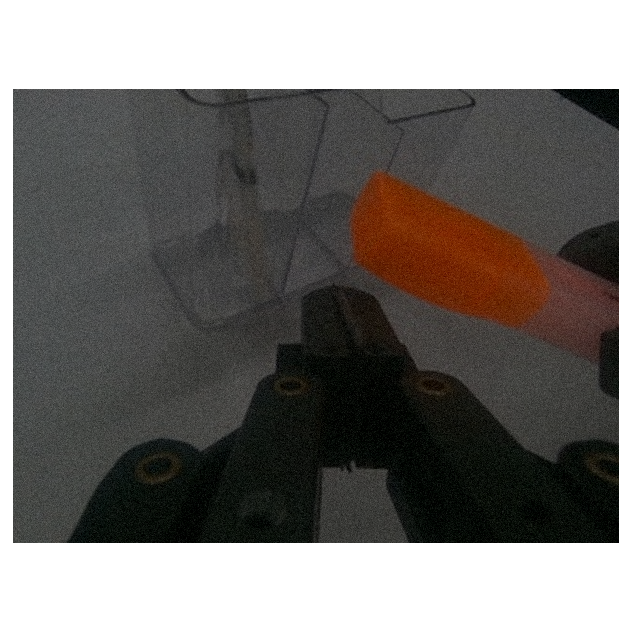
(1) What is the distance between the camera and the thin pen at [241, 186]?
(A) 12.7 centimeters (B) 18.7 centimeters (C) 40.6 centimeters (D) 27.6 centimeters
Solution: (A) 12.7 centimeters
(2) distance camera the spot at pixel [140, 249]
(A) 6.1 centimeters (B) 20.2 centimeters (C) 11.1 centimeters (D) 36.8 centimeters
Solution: (B) 20.2 centimeters
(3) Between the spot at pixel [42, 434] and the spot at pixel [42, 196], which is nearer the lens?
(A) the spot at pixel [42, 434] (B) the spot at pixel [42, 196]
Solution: (A) the spot at pixel [42, 434]
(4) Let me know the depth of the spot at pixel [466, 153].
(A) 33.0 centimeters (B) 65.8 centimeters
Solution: (A) 33.0 centimeters
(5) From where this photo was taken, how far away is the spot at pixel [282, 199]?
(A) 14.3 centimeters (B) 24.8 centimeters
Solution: (A) 14.3 centimeters
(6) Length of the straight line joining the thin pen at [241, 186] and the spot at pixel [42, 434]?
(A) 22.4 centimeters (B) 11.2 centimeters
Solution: (B) 11.2 centimeters
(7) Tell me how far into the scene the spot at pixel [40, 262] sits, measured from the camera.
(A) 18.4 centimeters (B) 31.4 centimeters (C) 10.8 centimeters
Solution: (A) 18.4 centimeters
